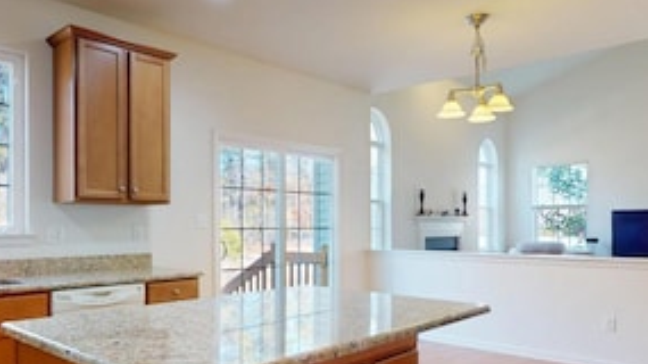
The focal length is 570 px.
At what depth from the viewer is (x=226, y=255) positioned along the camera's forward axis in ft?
15.6

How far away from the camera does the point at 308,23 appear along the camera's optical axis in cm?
436

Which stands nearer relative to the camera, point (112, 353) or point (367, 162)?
point (112, 353)

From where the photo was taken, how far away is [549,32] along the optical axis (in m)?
4.90

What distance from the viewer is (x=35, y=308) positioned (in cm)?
273

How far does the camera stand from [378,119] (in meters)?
7.61

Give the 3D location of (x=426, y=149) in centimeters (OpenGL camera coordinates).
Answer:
(137, 44, -862)

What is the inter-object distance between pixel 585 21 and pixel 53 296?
4.20 metres

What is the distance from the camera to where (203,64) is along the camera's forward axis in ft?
15.2

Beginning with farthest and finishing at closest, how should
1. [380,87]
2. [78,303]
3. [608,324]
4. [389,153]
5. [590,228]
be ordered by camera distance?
[590,228] > [389,153] > [380,87] > [608,324] > [78,303]

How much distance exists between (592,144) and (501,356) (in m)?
6.13

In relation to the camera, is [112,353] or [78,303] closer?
[112,353]

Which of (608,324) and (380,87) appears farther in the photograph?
(380,87)

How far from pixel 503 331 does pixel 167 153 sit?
3633mm

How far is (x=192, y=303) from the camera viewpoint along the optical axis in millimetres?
2302

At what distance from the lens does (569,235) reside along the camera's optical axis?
10.6 meters

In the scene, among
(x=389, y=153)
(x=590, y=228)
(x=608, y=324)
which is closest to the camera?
(x=608, y=324)

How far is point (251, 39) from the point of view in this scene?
462cm

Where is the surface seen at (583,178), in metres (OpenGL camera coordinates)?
(4.22, 0.00, -10.56)

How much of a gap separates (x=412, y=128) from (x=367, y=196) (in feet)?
6.74

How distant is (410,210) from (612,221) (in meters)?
3.78

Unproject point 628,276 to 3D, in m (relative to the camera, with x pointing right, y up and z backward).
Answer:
(2.40, -0.79, -5.09)

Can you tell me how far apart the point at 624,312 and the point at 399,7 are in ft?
10.2
